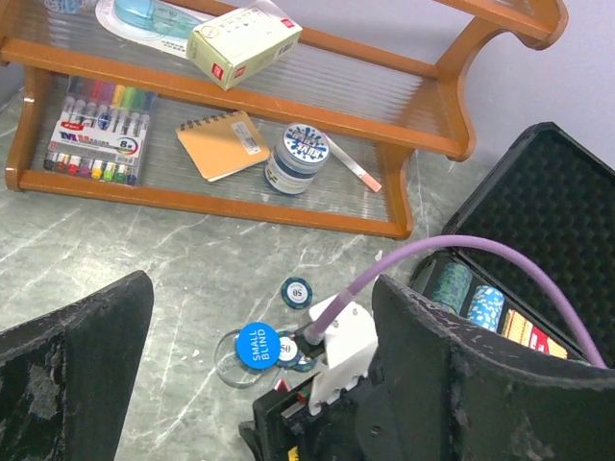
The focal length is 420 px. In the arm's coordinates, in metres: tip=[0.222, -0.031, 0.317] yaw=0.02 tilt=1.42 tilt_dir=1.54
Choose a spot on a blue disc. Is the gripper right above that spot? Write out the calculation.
Blue disc: pixel (258, 338)
Spot straight below the gripper: (158, 399)
Gap right in the picture ≈ 0.093 m
Gap up in the picture ≈ 0.066 m
Picture right, in the arm's axes = (cos(yaw), sin(yaw)) = (cos(0.02), sin(0.02)) = (1.000, 0.020)
Picture up, in the arm's axes = (-sin(yaw), cos(yaw)) = (-0.020, 1.000)
Move = gap right * picture right + gap up * picture up = 0.093 * (1.000, 0.020) + 0.066 * (-0.020, 1.000) = (0.092, 0.068) m
Target = tip + move = (0.222, -0.031) + (0.092, 0.068) = (0.314, 0.037) m
Distance to move = sqrt(0.092^2 + 0.068^2) = 0.114 m
Lined up (within 0.02 m)? 0.114 >= 0.02, so no
